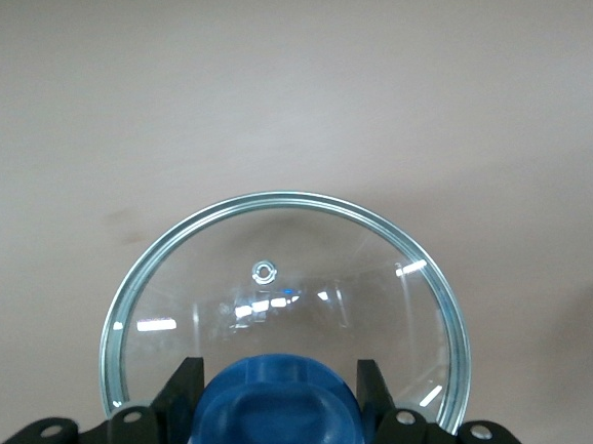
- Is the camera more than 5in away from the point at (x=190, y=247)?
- yep
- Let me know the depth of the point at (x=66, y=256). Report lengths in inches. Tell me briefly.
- About 13.5in from the camera.
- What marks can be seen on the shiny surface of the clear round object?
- Bright white light reflections
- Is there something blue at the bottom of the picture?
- Yes, there is a rounded blue part at the bottom center.
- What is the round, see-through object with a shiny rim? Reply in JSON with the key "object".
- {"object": "glass lid"}
